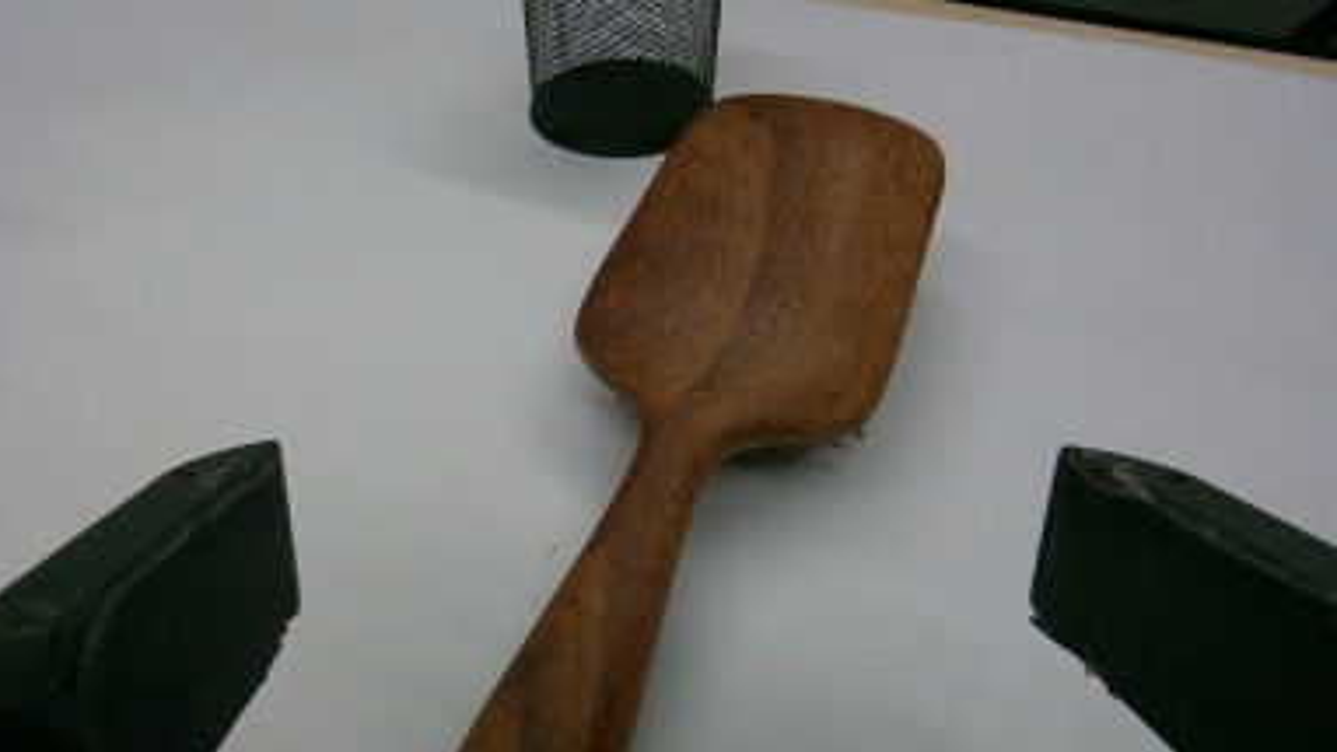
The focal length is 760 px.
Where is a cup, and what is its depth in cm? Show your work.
Position in the image: (624, 54)
Opposite edges: (533, 78), (712, 78)
Span in the image = 712 - 533 = 179 px
Physical span ≈ 7.3 cm
Distance = focal length * physical span / span in the image = 760 * 7.3 / 179 = 31.0 cm
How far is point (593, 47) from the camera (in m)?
0.29
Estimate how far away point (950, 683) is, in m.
0.17
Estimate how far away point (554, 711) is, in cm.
13.9
